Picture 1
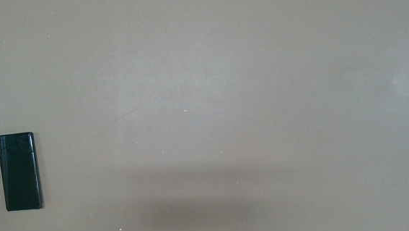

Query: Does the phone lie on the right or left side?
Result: Left
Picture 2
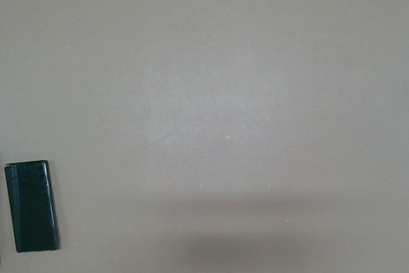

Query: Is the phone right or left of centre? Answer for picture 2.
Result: Left
